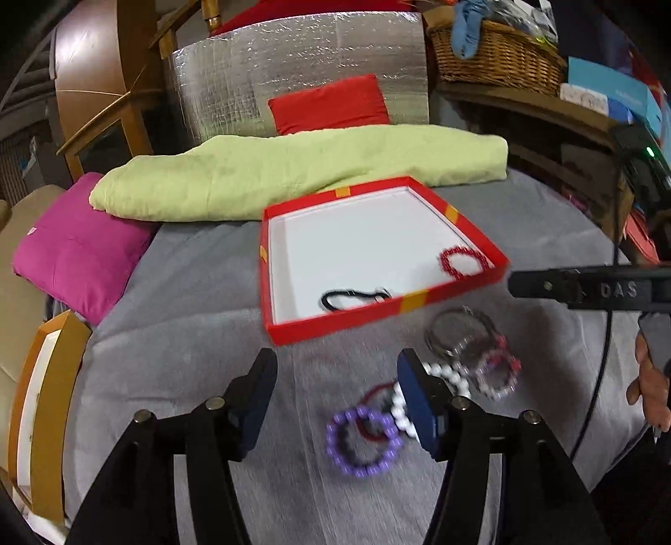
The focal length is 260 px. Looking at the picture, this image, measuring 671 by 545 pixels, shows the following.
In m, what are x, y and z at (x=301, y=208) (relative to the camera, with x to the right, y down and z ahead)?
(-0.058, -0.137, 0.422)

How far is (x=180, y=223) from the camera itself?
1.467ft

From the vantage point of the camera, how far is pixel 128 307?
31.3 cm

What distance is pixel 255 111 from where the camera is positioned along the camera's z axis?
0.786m

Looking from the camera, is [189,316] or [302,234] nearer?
[189,316]

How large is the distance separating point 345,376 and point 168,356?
205 millimetres

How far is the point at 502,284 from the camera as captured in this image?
0.254m

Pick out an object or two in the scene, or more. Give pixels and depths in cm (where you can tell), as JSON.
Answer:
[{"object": "white bead bracelet", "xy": [440, 373]}, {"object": "pink cushion", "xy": [76, 256]}, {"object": "wicker basket", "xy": [495, 55]}, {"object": "red cushion", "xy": [331, 105], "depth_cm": 74.2}, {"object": "red box", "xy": [378, 312], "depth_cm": 23.5}, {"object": "purple bead bracelet", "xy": [363, 442]}]

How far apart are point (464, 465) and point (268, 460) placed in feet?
0.550

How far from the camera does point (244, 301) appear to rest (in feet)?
0.972

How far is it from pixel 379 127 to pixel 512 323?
489 mm

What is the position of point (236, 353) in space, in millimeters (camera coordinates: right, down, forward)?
(-100, 66, 242)

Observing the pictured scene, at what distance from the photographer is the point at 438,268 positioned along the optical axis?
0.281 m

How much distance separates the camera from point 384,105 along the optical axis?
0.770 m

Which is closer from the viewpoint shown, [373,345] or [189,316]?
[373,345]

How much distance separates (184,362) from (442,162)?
528 millimetres

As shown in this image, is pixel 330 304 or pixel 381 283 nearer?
pixel 330 304

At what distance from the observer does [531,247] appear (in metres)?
0.297
